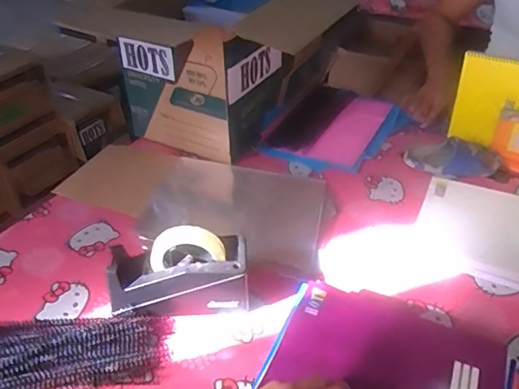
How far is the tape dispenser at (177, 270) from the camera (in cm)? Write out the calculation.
Edge pixels: (106, 272), (246, 265)
Actual size ≈ 20.4 cm
Apparent size = sqrt((246 - 106)^2 + (272 - 265)^2) = 140 px
Focal length ≈ 490 px
Distance = focal length * actual size / apparent size = 490 * 20.4 / 140 = 71.4 cm
